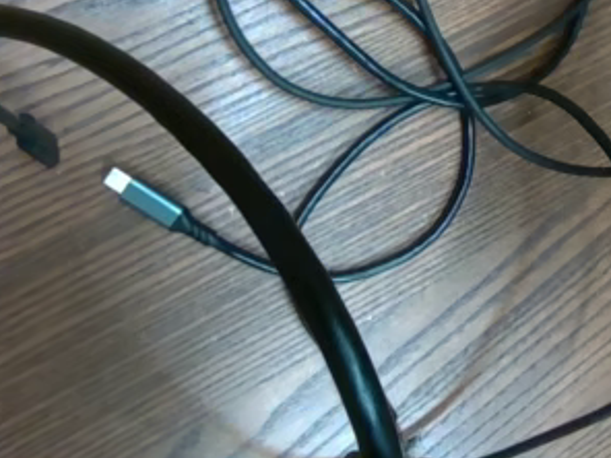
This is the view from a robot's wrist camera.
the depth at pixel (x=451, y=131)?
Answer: 27.5 cm
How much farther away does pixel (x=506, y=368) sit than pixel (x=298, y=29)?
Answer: 4.5 cm
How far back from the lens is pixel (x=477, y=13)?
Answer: 26.8 cm
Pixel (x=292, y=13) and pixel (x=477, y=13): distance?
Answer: 7.6 cm
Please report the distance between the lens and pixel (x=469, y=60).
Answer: 27.1 cm
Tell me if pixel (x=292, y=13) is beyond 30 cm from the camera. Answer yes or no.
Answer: no
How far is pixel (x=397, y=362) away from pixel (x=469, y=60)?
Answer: 13.1 cm
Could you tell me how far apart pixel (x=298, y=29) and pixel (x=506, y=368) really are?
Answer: 17.5 cm
